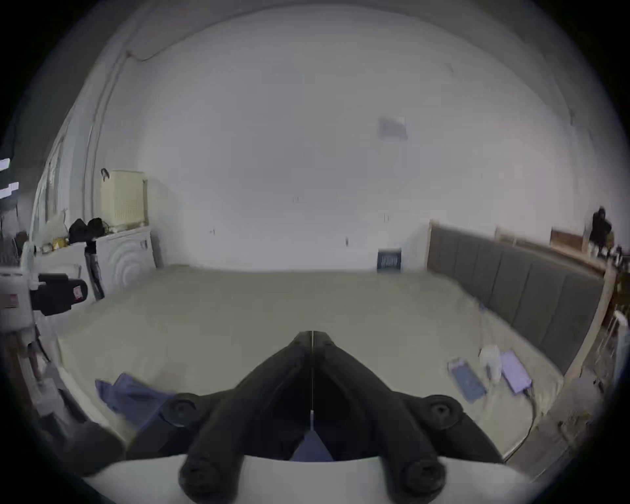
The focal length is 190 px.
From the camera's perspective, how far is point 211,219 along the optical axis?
121.9 centimetres

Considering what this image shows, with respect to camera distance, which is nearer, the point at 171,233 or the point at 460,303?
the point at 460,303

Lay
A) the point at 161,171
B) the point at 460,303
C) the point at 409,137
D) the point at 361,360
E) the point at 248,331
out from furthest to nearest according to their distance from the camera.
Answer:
the point at 161,171, the point at 409,137, the point at 460,303, the point at 248,331, the point at 361,360

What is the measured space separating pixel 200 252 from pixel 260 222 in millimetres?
553

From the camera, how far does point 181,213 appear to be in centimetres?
121.7

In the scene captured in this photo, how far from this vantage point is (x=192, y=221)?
4.026 ft

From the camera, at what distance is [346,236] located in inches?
47.96

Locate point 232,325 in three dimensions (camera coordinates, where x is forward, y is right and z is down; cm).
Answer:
(58.3, -29.1, 25.9)

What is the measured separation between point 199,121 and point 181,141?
22.2 centimetres

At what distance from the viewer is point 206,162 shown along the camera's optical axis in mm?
1124

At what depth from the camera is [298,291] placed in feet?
2.974

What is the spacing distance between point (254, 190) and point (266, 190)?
0.088 meters

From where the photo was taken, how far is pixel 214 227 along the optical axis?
4.038ft

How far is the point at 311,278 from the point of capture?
108.2 cm

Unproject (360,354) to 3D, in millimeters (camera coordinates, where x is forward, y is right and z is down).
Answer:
(469, 129, 290)

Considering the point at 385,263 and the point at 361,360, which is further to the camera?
the point at 385,263

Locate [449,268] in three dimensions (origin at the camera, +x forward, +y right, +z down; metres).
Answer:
(0.865, 0.750, 0.089)

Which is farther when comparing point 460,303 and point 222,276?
point 222,276

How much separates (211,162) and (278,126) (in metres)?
0.548

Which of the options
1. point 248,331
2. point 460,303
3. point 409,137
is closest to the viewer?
point 248,331

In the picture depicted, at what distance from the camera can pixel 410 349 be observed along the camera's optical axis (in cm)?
46.1

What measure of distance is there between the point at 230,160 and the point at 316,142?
1.986ft

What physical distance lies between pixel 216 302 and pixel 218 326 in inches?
7.91
